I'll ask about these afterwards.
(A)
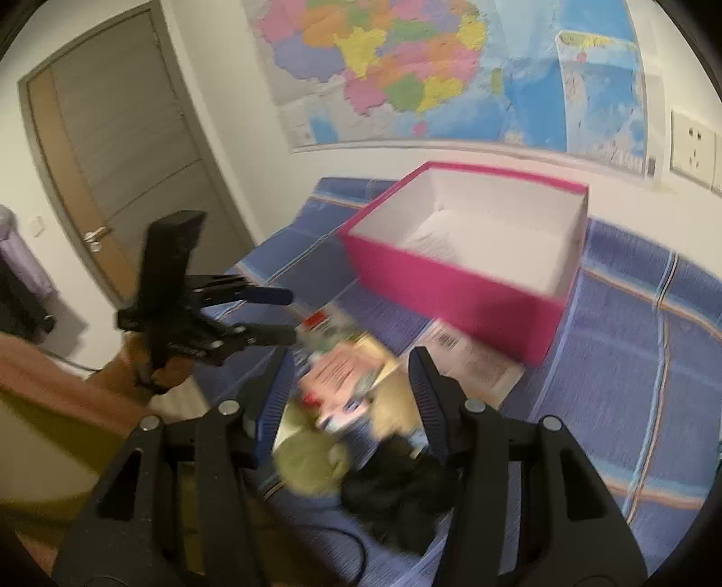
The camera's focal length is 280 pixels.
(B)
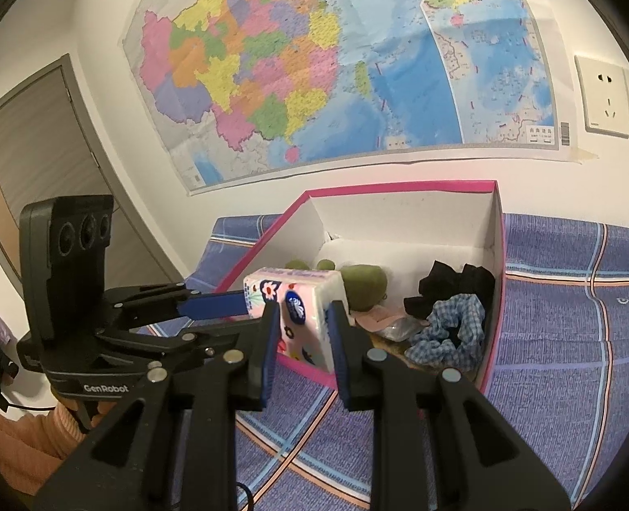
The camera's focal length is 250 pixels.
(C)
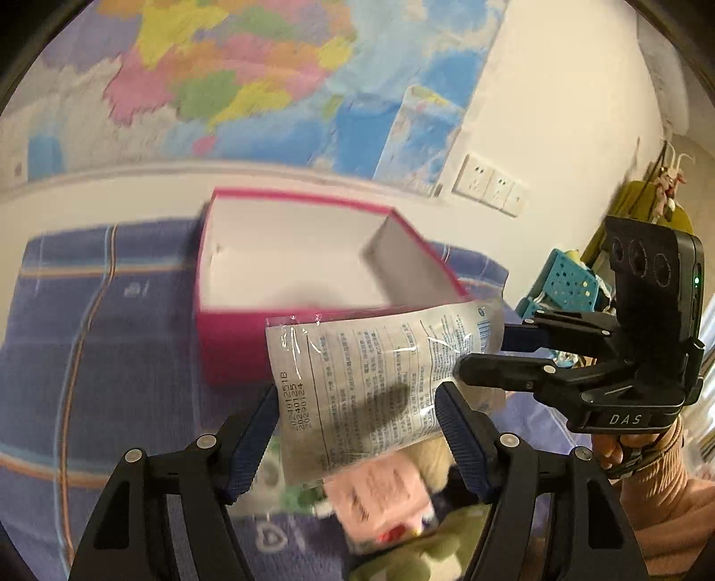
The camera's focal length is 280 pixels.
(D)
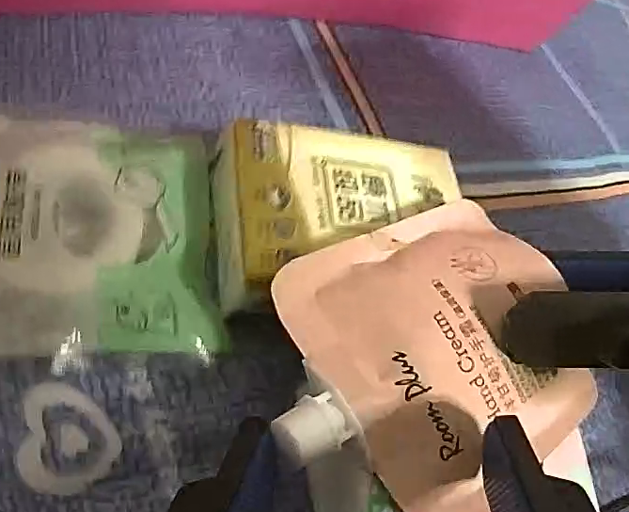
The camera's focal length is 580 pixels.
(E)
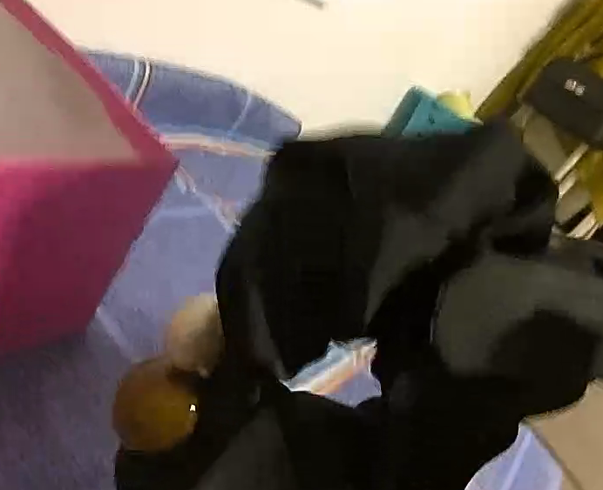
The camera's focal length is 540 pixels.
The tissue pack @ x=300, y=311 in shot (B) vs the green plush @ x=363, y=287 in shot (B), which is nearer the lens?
the tissue pack
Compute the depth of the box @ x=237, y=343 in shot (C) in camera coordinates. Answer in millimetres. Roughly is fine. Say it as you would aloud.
two hundred three millimetres
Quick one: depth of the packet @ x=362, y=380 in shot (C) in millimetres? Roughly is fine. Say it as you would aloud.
one hundred seventeen millimetres
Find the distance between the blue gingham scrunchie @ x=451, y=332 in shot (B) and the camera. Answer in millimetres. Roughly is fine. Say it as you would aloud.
one hundred ninety-eight millimetres
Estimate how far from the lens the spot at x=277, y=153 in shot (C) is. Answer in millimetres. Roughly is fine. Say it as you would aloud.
three hundred thirty-eight millimetres
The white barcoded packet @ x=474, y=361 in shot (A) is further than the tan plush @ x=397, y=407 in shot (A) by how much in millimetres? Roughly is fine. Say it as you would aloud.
forty millimetres
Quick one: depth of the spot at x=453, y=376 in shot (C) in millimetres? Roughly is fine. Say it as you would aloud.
one hundred thirty-five millimetres
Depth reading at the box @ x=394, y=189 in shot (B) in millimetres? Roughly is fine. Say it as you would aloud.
three hundred fourteen millimetres
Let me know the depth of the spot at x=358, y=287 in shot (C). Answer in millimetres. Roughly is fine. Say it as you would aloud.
four hundred thirty millimetres
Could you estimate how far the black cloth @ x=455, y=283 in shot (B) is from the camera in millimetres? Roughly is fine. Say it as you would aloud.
two hundred thirty-eight millimetres
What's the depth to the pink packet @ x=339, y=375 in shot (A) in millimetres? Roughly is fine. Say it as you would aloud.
two hundred seventy millimetres
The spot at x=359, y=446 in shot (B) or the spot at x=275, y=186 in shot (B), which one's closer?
the spot at x=359, y=446 in shot (B)
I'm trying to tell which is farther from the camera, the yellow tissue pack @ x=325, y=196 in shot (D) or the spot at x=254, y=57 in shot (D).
the spot at x=254, y=57 in shot (D)
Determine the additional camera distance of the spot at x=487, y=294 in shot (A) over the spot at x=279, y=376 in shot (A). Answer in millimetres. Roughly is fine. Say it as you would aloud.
one hundred forty millimetres
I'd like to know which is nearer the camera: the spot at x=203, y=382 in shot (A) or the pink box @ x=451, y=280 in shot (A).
the pink box @ x=451, y=280 in shot (A)
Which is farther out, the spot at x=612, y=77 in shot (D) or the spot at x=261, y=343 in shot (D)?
the spot at x=612, y=77 in shot (D)
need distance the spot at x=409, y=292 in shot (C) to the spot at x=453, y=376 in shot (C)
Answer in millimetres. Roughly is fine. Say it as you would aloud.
two hundred ninety-three millimetres
